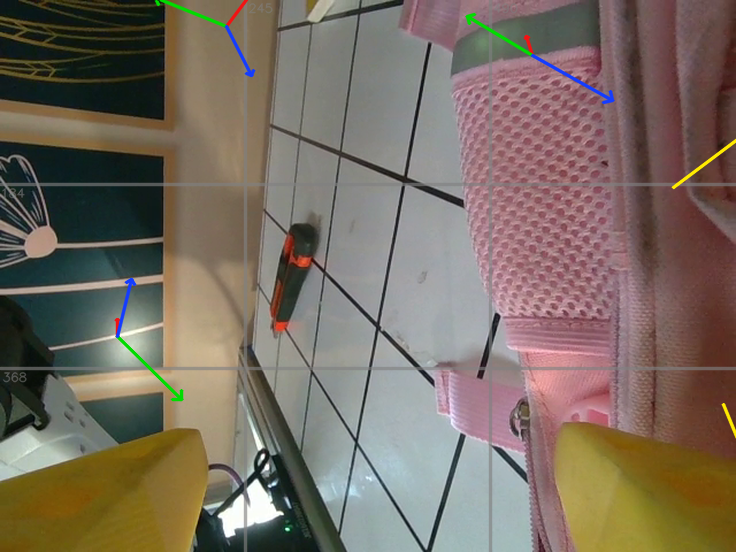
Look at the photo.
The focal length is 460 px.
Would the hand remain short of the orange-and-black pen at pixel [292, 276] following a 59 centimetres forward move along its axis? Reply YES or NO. NO
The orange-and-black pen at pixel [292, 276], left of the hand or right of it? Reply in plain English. Aligning the TCP with the orange-and-black pen at pixel [292, 276] requires a shift to the left.
